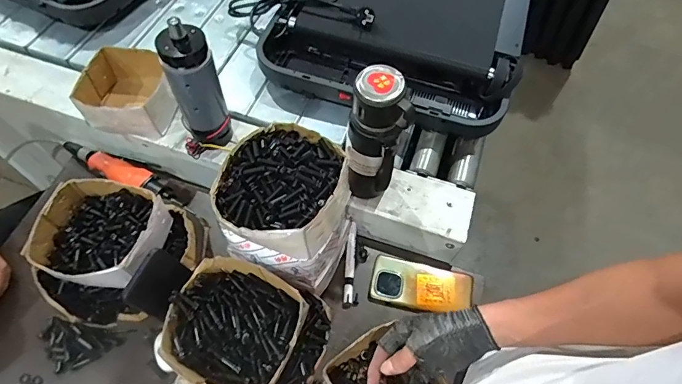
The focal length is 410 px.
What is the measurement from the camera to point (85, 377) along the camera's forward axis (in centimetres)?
61.6

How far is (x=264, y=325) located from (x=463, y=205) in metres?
0.383

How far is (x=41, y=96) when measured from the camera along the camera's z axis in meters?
0.789

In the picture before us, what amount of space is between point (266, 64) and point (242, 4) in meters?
0.185

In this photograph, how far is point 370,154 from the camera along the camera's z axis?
1.902ft

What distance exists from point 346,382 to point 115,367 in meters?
0.352

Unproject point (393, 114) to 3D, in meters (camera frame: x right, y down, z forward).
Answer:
(0.069, -0.101, 0.538)

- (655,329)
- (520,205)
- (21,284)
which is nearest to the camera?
(655,329)

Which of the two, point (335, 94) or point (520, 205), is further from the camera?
point (520, 205)

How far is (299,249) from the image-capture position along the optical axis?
0.492 metres

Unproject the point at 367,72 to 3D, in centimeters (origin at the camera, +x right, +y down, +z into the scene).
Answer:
(3.3, -14.8, 51.4)

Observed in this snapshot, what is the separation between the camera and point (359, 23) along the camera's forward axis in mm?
783

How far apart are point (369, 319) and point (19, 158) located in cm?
106.7

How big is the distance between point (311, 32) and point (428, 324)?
589 mm

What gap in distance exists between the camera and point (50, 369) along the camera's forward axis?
0.624m

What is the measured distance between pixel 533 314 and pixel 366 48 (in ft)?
1.843

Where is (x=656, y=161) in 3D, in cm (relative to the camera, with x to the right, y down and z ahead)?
(127.3, -12.3, 166.6)

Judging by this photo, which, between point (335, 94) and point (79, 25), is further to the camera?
point (79, 25)

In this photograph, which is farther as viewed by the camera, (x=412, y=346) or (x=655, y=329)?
(x=412, y=346)

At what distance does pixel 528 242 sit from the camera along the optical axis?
1.518 m

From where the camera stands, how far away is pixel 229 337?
20.57 inches

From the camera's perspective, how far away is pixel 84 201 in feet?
2.076

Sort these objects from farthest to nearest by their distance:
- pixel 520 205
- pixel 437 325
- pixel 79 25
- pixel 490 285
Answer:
pixel 520 205 > pixel 490 285 > pixel 79 25 > pixel 437 325
